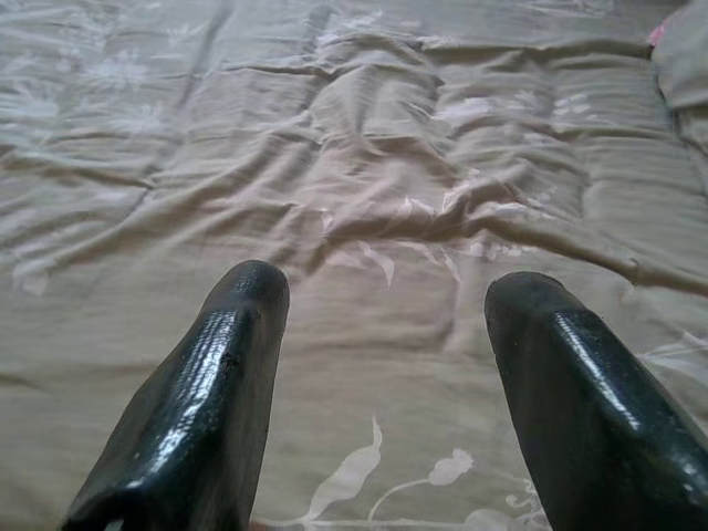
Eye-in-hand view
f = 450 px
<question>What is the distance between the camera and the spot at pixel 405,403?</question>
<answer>30.4 cm</answer>
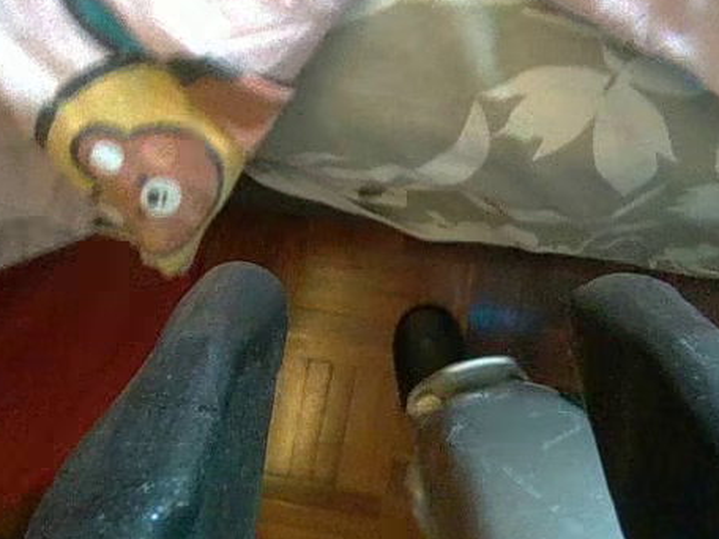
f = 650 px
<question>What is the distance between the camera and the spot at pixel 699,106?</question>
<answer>21.7 cm</answer>
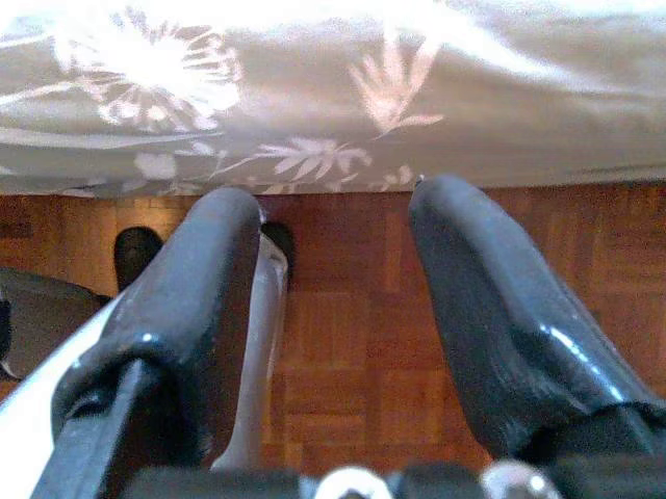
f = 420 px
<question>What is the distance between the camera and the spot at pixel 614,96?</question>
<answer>25.5 cm</answer>
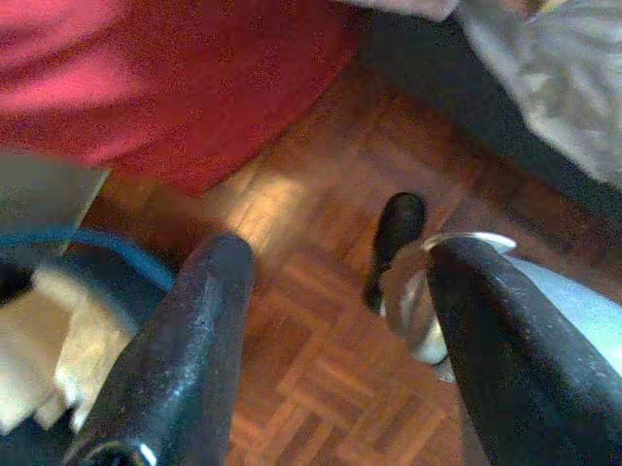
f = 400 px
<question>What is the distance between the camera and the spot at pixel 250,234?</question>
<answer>63.5 cm</answer>
